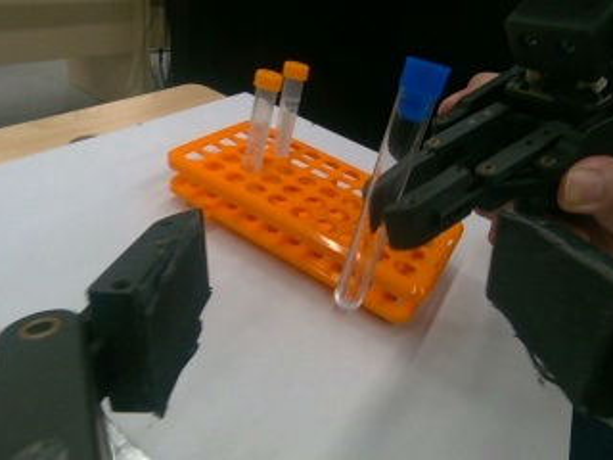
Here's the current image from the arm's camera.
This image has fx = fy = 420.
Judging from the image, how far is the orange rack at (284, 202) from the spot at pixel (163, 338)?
26.8 centimeters

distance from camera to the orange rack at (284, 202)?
34.0 centimeters

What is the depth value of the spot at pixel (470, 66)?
95.0 centimeters

